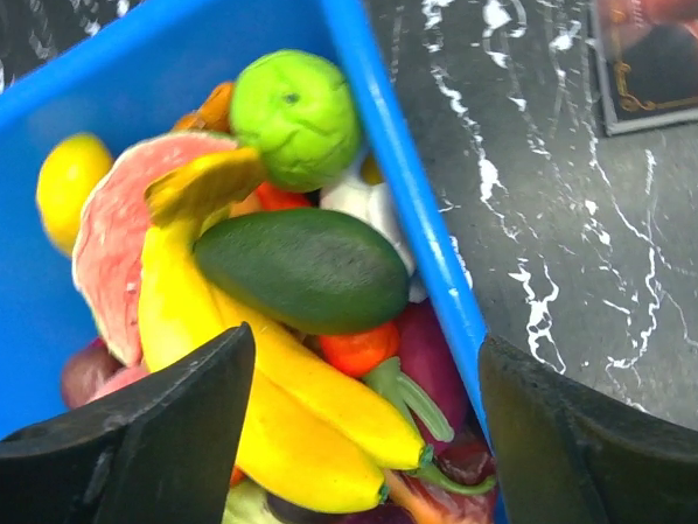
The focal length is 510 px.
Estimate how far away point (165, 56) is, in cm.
27.9
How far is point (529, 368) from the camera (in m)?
0.108
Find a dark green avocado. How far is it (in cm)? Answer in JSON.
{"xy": [306, 270], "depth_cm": 21.5}
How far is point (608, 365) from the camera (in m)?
0.322
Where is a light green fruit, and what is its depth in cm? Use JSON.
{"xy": [295, 116], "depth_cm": 22.7}
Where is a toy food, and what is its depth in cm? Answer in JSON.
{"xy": [280, 305], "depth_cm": 22.0}
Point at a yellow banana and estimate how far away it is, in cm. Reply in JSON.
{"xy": [280, 398], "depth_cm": 23.3}
